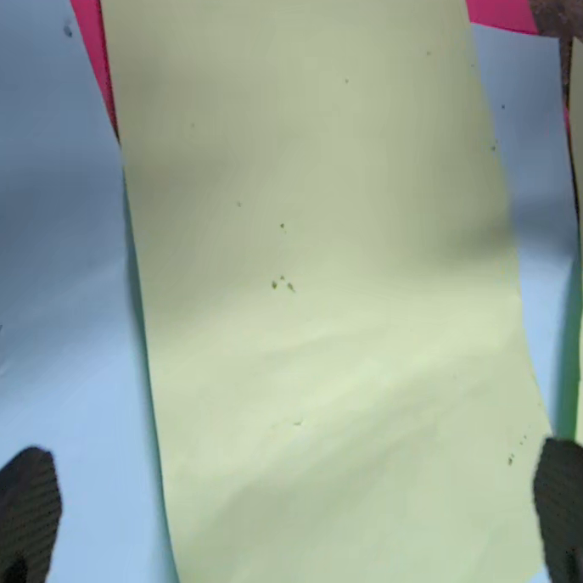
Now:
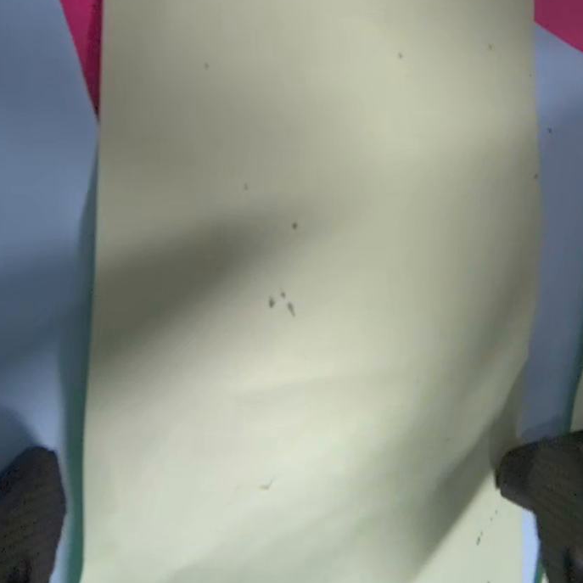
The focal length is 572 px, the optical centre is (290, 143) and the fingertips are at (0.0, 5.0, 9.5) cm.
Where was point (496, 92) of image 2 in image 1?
[441, 89]
